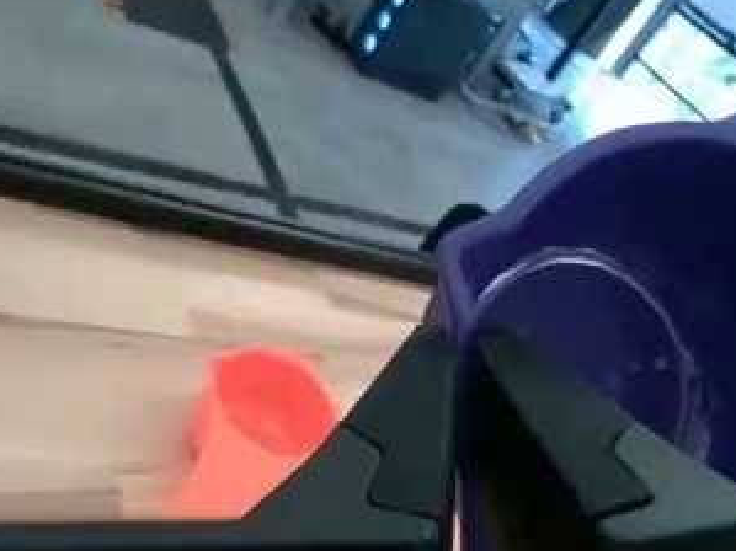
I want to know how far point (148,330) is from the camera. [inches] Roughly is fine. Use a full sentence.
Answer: Point (148,330) sits 19 in from the camera.
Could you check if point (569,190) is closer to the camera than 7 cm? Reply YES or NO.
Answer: NO
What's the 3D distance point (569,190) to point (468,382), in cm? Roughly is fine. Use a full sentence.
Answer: The real-world distance between point (569,190) and point (468,382) is approximately 4 cm.
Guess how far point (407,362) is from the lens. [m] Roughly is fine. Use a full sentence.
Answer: Looking through the camera, point (407,362) is about 0.09 m away.
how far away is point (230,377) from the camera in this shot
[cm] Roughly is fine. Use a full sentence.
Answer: Looking through the camera, point (230,377) is about 44 cm away.
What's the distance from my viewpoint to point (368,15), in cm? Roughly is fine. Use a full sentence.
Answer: The distance from the camera to point (368,15) is 320 cm.
